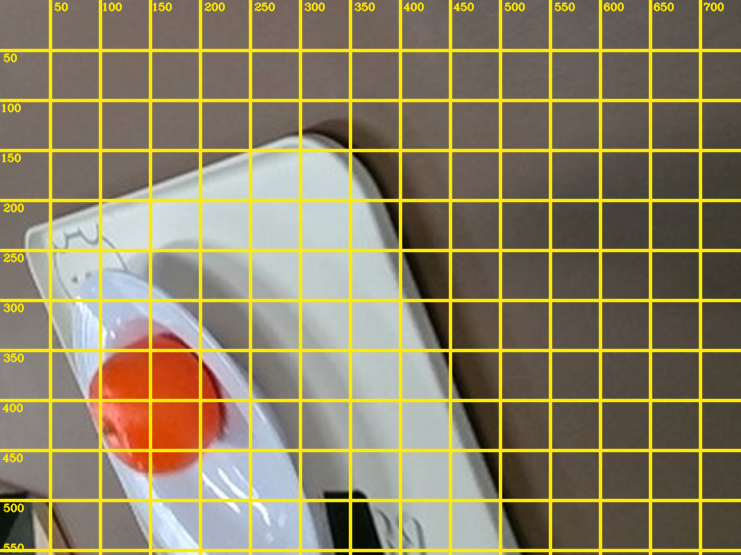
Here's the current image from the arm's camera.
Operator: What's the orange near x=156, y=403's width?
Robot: approximately 2.7 inches
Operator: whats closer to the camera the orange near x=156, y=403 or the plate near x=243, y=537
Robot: the orange
